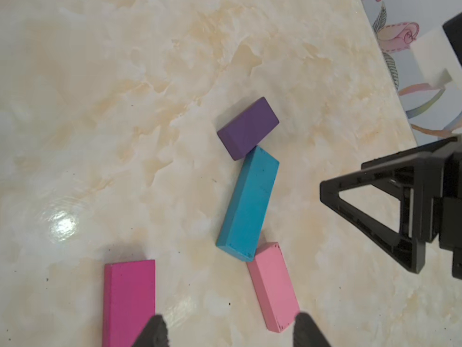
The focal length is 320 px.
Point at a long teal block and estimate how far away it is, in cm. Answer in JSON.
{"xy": [241, 230], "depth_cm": 25.2}
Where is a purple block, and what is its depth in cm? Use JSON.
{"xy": [257, 121], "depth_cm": 29.2}
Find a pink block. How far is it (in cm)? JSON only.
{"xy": [269, 273], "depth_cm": 25.8}
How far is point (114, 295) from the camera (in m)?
0.190
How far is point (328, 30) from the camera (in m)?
0.426
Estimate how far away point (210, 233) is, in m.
0.253
